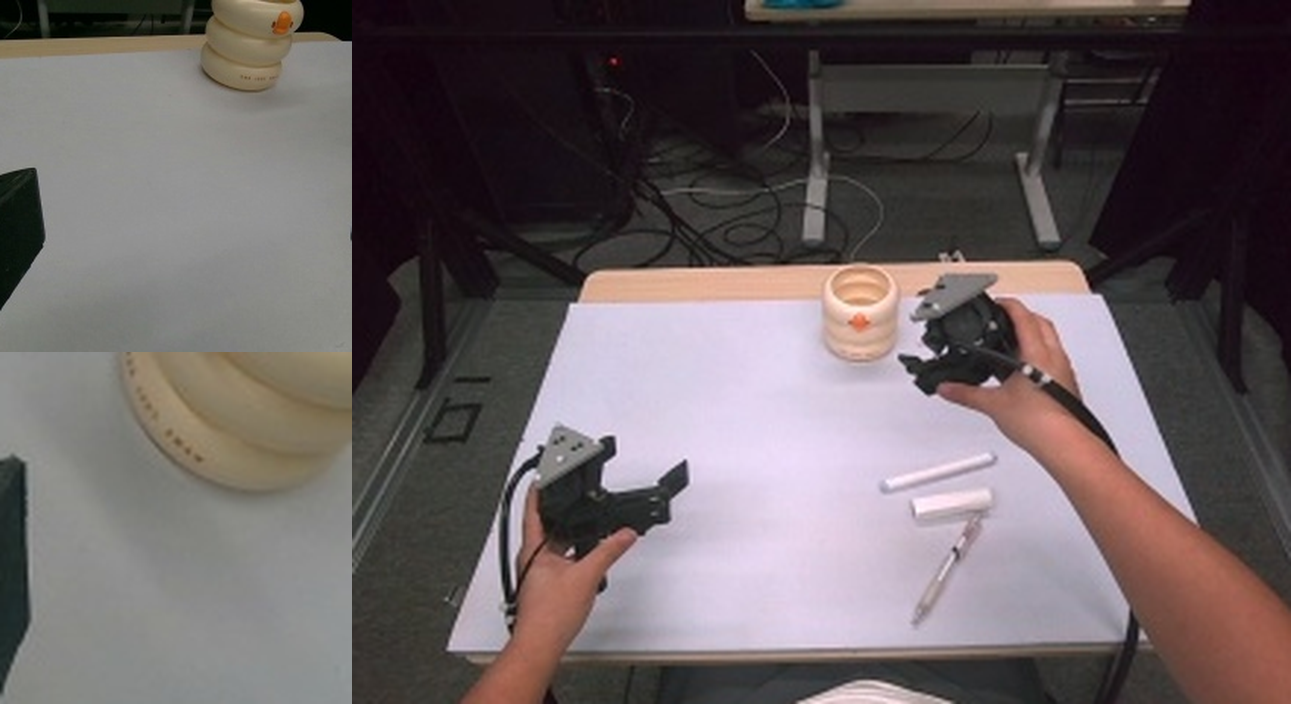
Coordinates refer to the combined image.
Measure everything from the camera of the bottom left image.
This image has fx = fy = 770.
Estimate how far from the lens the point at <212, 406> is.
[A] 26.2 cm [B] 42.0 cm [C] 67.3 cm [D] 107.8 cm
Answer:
A
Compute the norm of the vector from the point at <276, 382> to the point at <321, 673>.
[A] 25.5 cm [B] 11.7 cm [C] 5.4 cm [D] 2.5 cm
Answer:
B
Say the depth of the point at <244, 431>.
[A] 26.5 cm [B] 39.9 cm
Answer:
A
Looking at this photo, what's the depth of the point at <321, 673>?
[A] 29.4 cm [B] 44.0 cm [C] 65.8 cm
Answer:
A
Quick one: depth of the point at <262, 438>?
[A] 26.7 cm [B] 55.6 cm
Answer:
A
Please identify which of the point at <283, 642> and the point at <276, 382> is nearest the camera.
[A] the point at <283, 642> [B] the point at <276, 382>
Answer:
B
